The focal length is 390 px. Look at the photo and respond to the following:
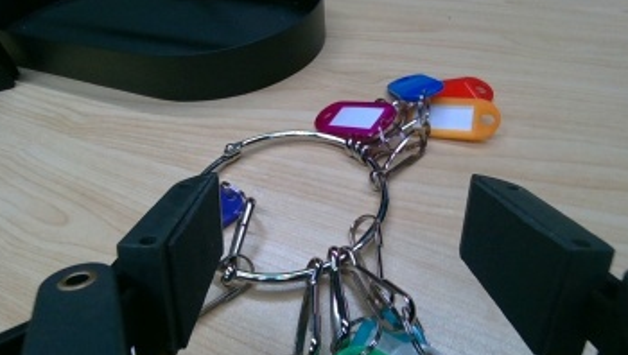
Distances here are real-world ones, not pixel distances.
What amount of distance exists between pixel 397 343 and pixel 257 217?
0.077 meters

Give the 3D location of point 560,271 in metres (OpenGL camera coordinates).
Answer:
(0.043, -0.016, -0.067)

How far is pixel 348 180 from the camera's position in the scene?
178mm

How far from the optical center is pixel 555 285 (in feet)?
0.223

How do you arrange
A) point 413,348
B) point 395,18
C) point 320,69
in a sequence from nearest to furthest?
point 413,348 → point 320,69 → point 395,18

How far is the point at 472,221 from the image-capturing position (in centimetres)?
9.6

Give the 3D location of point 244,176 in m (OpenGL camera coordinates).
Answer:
(-0.033, 0.000, -0.184)

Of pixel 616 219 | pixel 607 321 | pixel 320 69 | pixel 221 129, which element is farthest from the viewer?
pixel 320 69

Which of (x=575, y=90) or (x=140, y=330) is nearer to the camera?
(x=140, y=330)

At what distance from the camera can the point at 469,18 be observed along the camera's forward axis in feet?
0.940

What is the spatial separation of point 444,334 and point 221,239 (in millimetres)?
78

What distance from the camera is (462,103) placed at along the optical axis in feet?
0.633

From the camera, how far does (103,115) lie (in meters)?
0.231

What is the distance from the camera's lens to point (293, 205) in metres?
0.169

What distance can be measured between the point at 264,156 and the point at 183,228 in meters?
0.121

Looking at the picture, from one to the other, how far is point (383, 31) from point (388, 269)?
19.7 cm

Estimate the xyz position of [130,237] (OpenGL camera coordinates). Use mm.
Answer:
(-33, -11, -69)

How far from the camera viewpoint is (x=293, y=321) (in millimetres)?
132

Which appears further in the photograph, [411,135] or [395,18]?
[395,18]

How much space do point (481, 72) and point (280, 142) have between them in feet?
0.424

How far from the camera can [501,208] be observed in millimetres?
84

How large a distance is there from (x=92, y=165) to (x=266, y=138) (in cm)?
9.1

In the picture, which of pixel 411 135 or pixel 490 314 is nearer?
pixel 490 314
